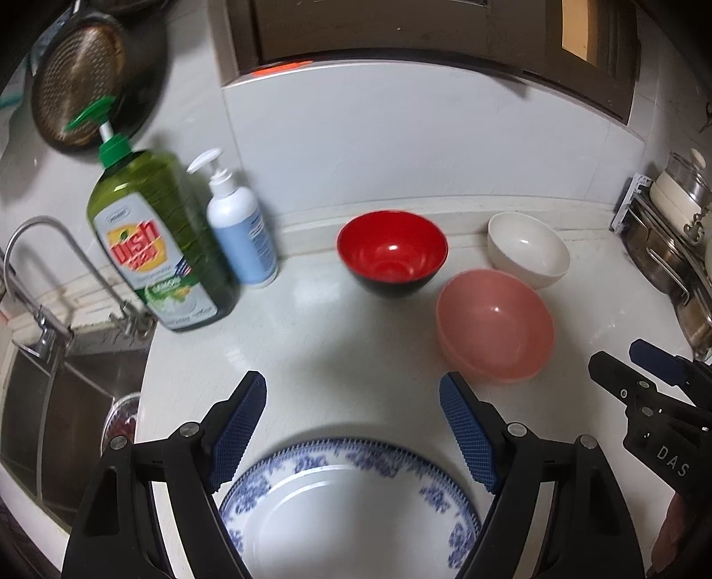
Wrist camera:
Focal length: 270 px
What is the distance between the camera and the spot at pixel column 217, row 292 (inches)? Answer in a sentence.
The distance between the lens and the spot at pixel column 217, row 292 is 11 in.

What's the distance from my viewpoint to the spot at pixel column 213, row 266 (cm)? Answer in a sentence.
The camera is separated from the spot at pixel column 213, row 266 by 27 cm.

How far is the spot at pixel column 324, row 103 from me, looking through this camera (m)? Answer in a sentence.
The depth of the spot at pixel column 324, row 103 is 0.23 m.

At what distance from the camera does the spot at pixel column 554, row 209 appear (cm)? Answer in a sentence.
The distance from the camera to the spot at pixel column 554, row 209 is 36 cm.

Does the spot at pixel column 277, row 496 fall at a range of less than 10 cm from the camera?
no

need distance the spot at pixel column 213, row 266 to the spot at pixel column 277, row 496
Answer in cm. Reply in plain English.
Straight-line distance, the spot at pixel column 213, row 266 to the spot at pixel column 277, row 496: 24 cm.

